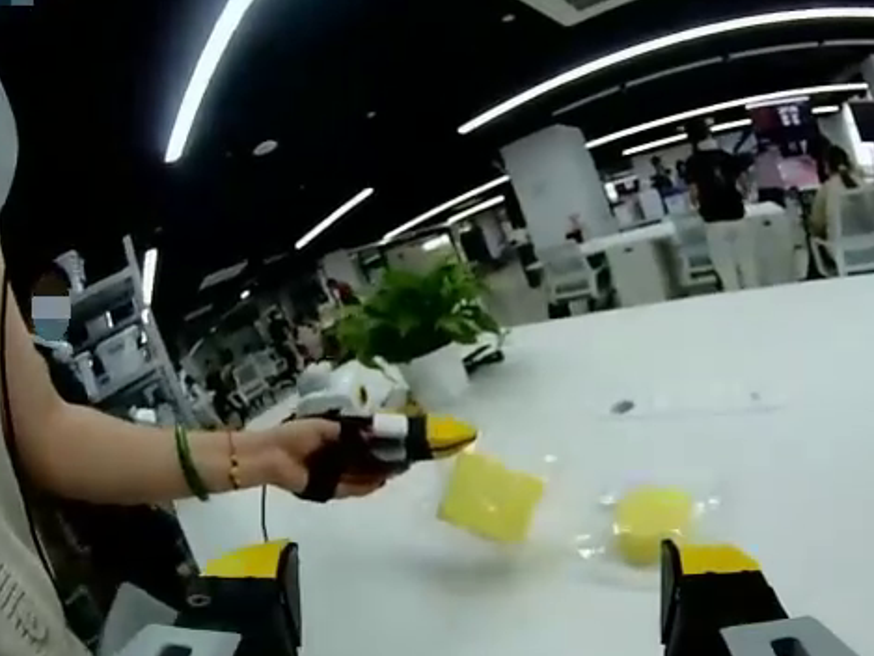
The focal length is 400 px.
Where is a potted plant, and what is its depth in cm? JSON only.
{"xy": [410, 323], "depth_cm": 76.1}
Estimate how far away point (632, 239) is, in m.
2.938
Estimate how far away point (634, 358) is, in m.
0.756
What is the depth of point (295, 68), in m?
2.011
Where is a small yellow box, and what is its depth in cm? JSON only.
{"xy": [489, 500], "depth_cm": 36.5}
